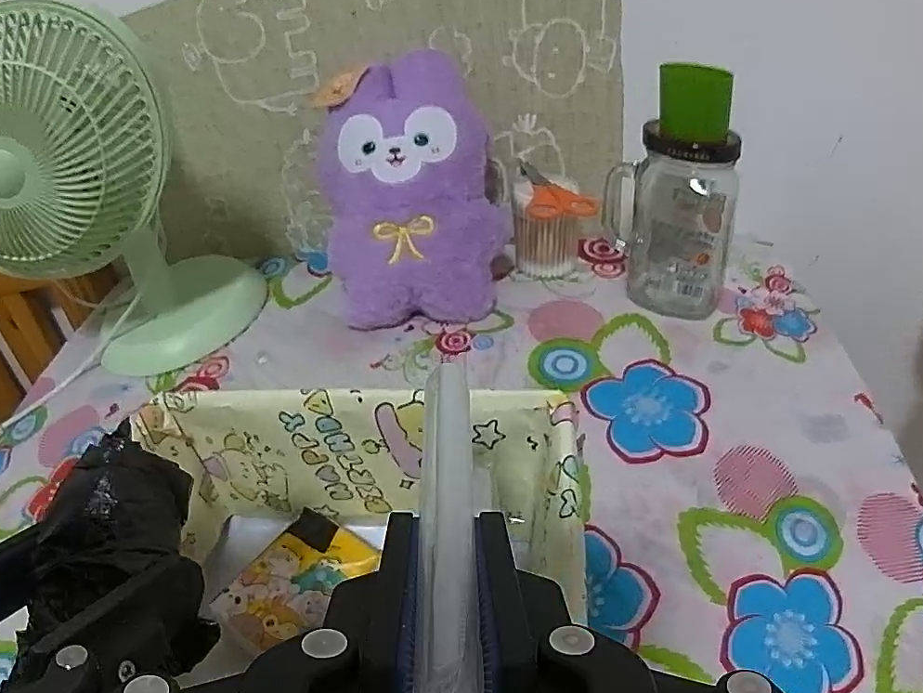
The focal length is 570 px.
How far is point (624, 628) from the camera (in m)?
0.242
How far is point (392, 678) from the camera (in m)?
0.072
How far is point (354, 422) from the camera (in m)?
0.243
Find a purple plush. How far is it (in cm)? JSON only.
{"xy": [413, 196], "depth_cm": 39.3}
